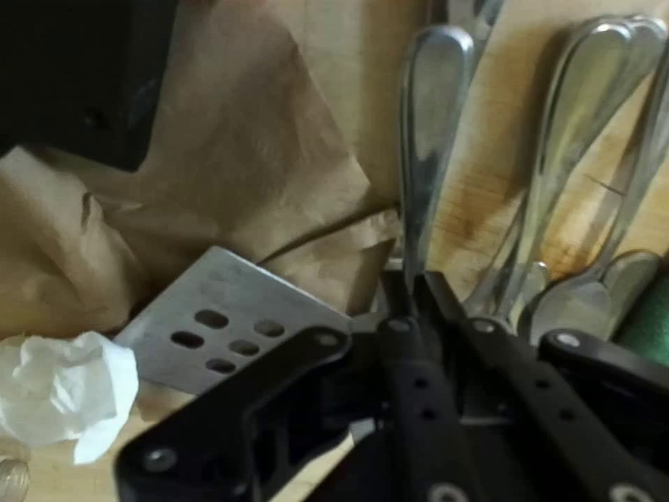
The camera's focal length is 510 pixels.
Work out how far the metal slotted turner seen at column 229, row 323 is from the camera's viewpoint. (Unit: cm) 21.6
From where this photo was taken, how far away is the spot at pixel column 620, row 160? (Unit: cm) 19.6
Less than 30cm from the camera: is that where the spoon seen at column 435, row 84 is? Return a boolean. true
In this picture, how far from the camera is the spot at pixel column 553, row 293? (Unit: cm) 23.0
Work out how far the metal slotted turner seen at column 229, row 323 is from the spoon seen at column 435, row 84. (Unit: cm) 12.7
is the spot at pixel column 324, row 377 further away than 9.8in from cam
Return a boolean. false
